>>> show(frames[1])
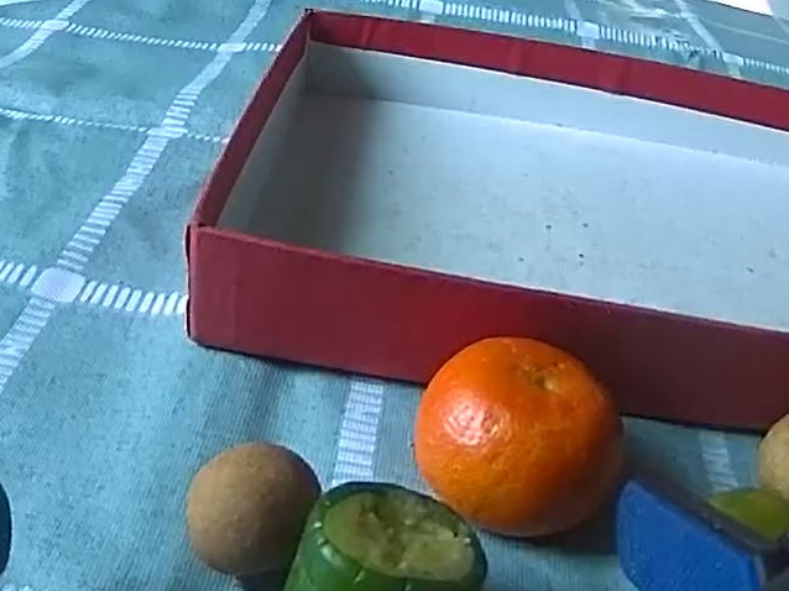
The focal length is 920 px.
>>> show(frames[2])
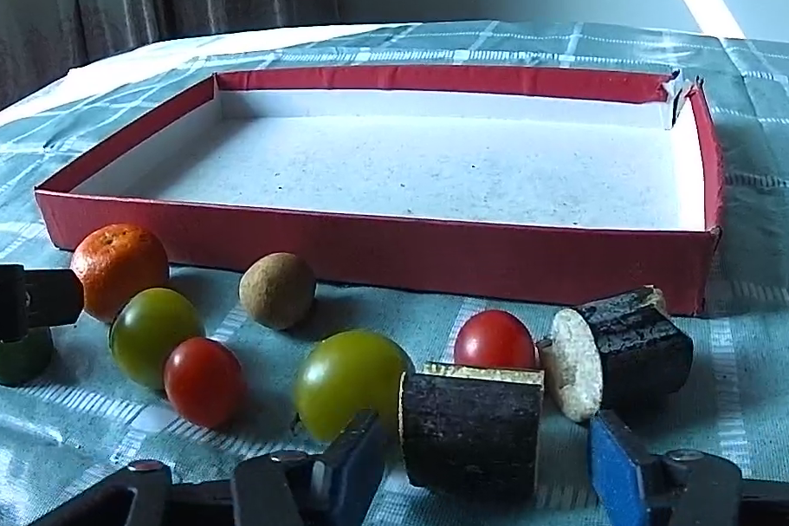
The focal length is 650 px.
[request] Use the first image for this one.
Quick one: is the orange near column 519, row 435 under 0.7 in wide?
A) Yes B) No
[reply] B
